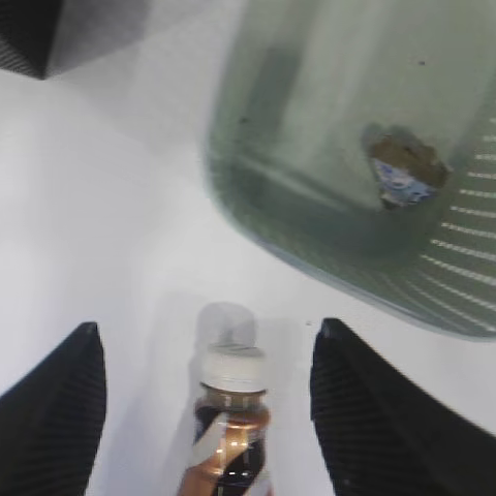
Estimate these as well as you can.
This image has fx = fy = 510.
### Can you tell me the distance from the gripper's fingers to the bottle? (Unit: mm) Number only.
139

